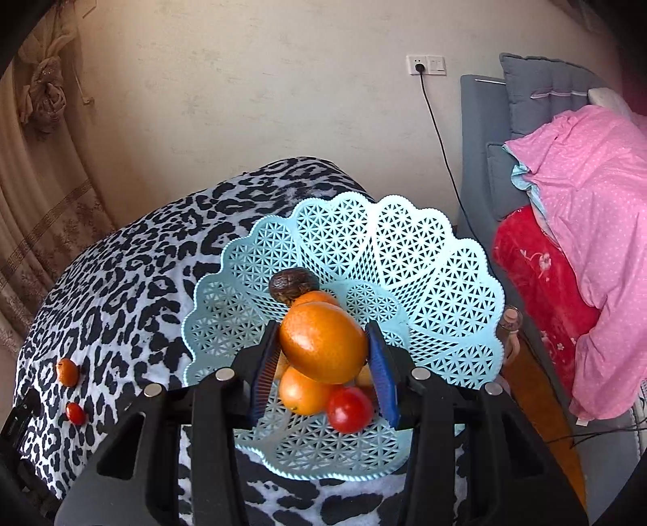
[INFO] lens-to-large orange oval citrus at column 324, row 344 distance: 10.1 cm
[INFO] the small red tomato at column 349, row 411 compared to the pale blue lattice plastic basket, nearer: The small red tomato
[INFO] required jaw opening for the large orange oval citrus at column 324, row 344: 4.2 cm
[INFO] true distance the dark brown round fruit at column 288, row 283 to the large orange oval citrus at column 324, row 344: 9.1 cm
